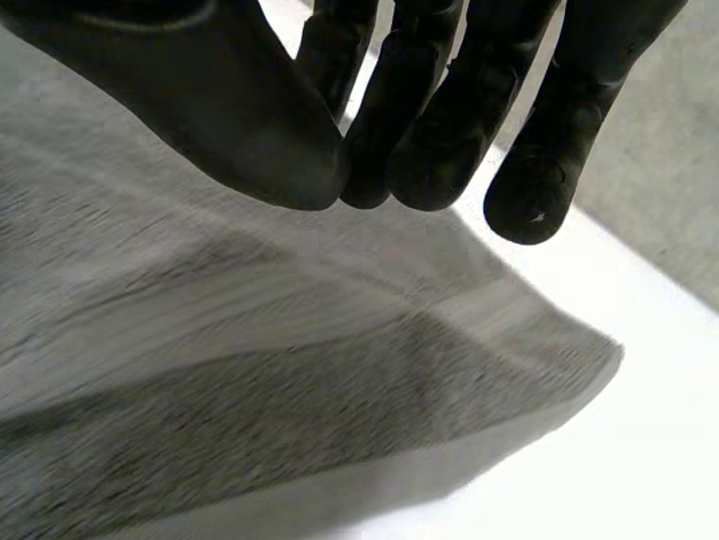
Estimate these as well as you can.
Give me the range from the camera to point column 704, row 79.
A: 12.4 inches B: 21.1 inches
B

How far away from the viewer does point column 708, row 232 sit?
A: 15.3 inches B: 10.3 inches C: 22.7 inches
C

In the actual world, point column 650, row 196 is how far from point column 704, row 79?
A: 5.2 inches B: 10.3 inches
A

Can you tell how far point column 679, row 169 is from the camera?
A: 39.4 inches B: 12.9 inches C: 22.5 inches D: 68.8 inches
C

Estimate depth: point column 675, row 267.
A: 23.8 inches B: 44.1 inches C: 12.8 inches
A

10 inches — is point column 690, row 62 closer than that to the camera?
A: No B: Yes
A

